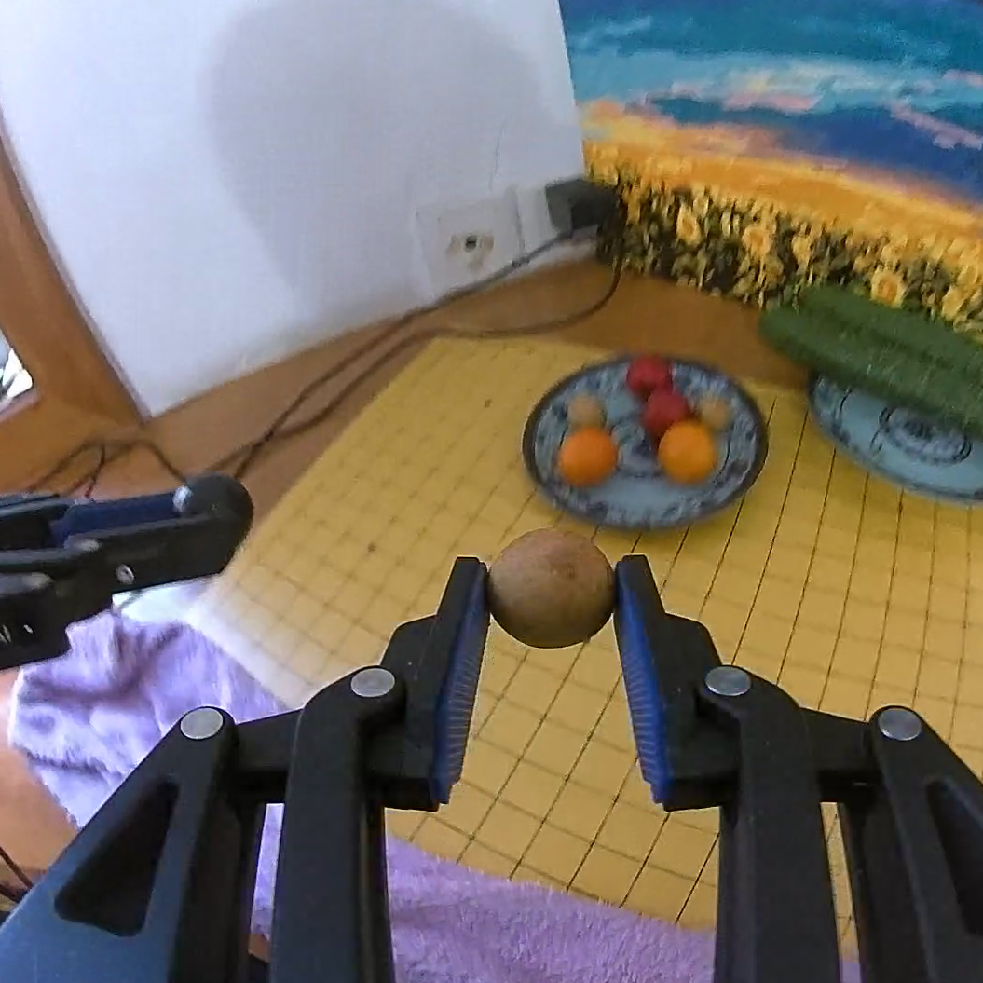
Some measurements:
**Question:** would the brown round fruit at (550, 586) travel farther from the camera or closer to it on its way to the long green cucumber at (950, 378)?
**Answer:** farther

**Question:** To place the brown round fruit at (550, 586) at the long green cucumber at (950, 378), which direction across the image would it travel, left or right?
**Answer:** right

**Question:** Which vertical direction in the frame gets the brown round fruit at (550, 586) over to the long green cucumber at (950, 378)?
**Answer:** up

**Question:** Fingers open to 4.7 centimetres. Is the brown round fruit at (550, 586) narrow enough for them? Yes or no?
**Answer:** yes

